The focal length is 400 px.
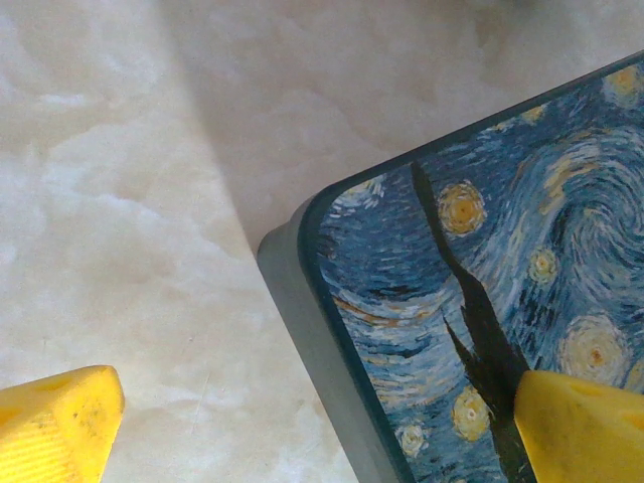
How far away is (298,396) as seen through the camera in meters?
0.153

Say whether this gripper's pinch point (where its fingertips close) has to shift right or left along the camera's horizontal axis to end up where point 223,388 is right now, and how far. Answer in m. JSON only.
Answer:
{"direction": "left", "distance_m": 0.035}

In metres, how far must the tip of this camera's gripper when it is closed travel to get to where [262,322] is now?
0.062

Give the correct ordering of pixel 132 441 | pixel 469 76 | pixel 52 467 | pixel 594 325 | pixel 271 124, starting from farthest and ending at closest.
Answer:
pixel 469 76 > pixel 271 124 > pixel 132 441 > pixel 594 325 > pixel 52 467

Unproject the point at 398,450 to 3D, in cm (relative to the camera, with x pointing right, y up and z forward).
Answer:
(1.8, -4.4, 8.4)

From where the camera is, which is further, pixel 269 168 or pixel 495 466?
pixel 269 168

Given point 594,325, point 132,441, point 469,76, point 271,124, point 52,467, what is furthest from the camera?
point 469,76

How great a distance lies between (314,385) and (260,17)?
0.491ft

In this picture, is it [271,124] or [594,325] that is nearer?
[594,325]

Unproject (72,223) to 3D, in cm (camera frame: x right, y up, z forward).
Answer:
(-8.4, 0.7, 13.5)

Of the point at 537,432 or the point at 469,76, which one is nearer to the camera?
the point at 537,432

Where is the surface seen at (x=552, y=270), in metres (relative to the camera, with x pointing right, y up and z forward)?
(0.060, -0.006, 0.099)

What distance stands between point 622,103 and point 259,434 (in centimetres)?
15.9

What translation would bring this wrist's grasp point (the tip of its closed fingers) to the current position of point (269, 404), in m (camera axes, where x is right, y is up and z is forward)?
(-0.018, -0.026, 0.056)

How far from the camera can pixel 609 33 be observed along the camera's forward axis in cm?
21.9

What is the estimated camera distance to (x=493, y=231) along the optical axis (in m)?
0.094

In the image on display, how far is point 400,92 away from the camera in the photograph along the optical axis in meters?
0.177

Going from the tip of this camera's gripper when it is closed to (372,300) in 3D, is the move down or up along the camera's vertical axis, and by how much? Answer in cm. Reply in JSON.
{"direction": "up", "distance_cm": 2.3}

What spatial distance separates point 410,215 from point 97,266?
109 millimetres

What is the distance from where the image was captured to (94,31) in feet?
0.464

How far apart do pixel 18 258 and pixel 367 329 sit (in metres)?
0.120

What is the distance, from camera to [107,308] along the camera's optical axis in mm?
136

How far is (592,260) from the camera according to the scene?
4.07 inches

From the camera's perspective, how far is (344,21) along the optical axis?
171mm

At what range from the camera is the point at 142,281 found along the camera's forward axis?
14.0 centimetres

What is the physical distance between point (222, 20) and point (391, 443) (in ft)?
0.520

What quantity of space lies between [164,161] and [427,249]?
4.08 inches
